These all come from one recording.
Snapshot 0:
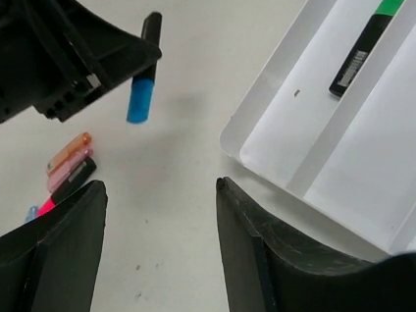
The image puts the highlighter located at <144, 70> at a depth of 31.4 centimeters.
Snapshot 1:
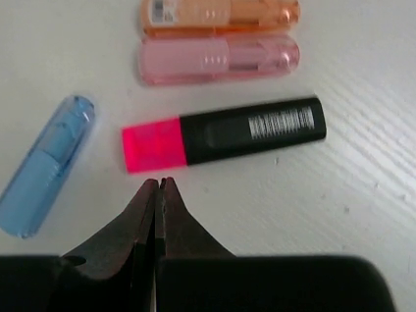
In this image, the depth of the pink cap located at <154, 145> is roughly 20.2 centimeters.
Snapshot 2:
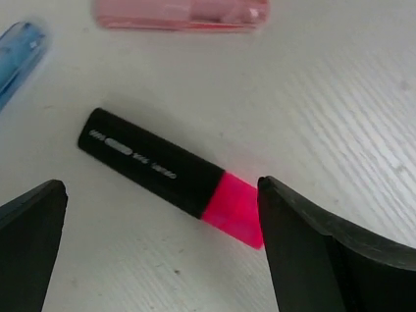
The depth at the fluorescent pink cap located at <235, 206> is 18.8 centimeters.
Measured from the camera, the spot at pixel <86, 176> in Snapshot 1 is 21.8 centimeters away.
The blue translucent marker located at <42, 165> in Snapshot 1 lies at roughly 20.7 centimeters from the camera.
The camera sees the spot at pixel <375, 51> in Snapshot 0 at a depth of 30.2 centimeters.
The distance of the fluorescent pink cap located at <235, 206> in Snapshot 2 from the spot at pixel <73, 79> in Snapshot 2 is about 10.7 centimeters.
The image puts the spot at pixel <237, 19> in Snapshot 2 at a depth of 18.8 centimeters.
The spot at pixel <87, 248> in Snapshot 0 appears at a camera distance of 11.3 centimeters.
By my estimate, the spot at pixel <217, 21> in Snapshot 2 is 18.8 centimeters from the camera.
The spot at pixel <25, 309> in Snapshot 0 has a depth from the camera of 6.8 centimeters.
